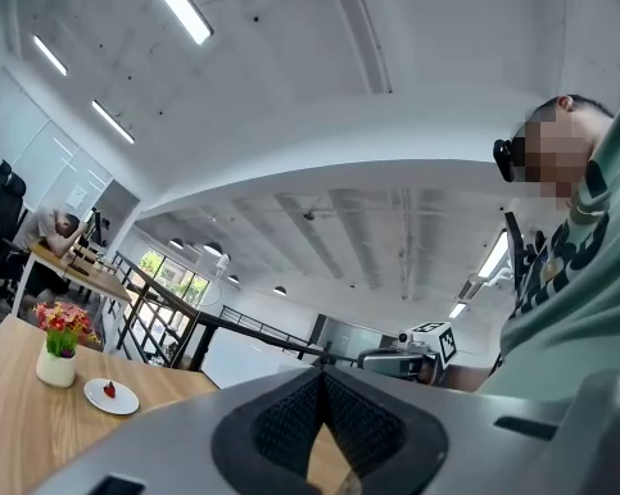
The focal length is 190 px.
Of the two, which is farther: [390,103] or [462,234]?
[462,234]

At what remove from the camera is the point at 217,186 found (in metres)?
2.005

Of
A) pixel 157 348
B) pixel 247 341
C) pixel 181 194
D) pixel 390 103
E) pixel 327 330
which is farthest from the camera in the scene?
pixel 327 330

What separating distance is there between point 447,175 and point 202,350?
6.121ft

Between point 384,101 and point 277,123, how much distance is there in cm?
144.7

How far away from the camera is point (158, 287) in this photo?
1573 millimetres

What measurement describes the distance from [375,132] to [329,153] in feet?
1.248

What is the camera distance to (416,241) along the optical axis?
3475 millimetres

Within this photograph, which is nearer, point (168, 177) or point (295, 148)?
point (295, 148)

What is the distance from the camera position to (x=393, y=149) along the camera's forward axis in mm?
1081

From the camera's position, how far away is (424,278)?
4518 millimetres

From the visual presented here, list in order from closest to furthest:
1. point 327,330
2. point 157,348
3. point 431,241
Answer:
point 157,348
point 431,241
point 327,330

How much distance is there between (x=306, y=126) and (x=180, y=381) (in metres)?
2.342

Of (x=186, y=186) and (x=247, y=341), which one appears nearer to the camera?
(x=247, y=341)

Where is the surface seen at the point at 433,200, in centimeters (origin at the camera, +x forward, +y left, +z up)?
(264.5, -186.2, 74.9)

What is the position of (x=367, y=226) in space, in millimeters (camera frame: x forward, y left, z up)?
(3949, -1197, 453)

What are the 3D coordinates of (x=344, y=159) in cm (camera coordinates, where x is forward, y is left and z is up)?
(121.3, -22.1, 57.7)

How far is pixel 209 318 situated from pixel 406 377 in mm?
1280

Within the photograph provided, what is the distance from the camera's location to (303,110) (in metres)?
2.301

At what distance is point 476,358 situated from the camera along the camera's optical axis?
392.9cm

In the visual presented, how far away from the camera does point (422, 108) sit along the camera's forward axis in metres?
1.297

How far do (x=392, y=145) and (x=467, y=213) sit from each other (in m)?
2.298

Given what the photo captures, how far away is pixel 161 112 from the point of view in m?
3.105
